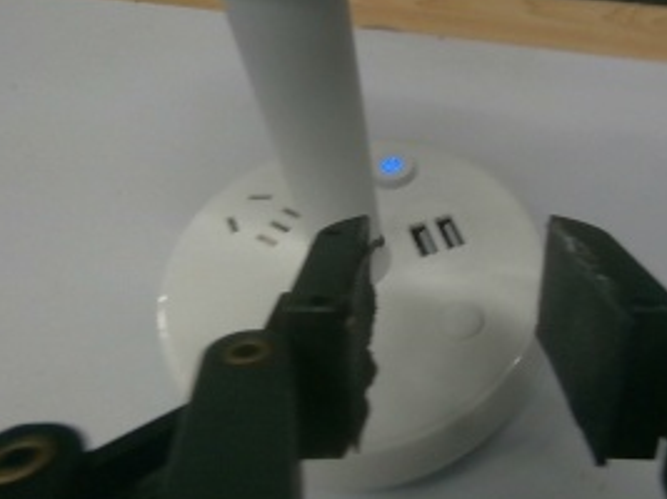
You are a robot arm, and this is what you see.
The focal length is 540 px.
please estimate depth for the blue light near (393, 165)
around 0.181 meters
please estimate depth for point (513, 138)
around 0.226 meters
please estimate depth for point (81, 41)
around 0.330 meters
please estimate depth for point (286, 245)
around 0.169 meters
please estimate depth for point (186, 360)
around 0.150 meters
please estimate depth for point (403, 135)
around 0.238 meters
